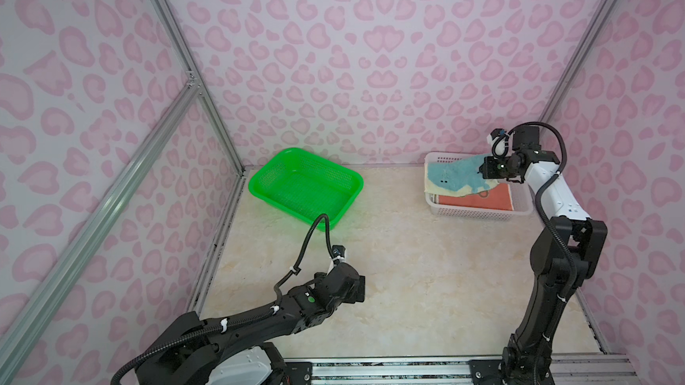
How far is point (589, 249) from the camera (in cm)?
53.9
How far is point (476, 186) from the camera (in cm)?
95.4
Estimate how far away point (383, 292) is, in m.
0.90
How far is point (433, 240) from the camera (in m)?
1.01
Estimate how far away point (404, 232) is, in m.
1.03
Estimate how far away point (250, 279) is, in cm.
92.5
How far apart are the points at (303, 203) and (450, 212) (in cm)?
53.5
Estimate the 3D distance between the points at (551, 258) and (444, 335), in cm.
40.2
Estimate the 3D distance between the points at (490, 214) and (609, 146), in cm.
37.4
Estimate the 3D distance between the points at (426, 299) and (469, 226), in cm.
31.0
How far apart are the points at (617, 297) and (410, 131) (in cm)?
80.7
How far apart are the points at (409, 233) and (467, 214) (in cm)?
21.1
